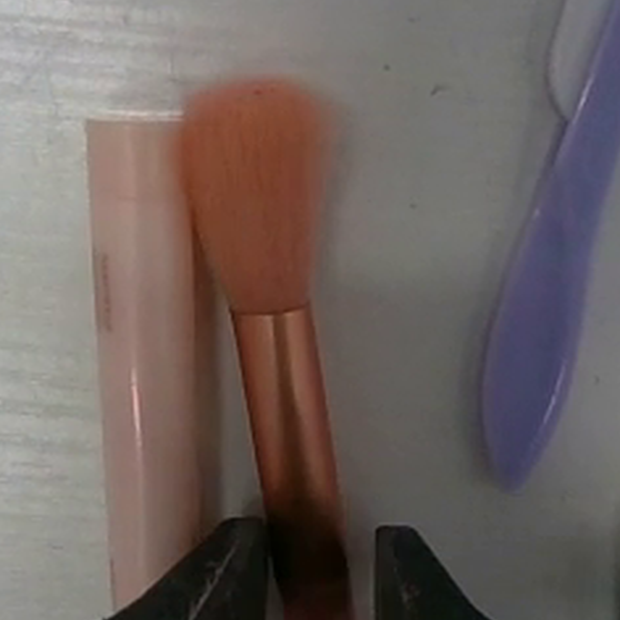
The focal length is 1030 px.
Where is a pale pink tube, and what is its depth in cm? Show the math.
Pixel: (153, 303)
Endpoints: (97, 364), (213, 358)
Span in the image = √((213 − 97)² + (364 − 358)²) = 116 px
Real span ≈ 1.5 cm
Depth = focal length × real span ÷ span in the image = 1030 × 1.5 ÷ 116 = 13.3 cm
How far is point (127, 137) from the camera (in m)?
0.126
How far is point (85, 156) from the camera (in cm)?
13.0
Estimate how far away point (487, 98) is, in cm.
13.1
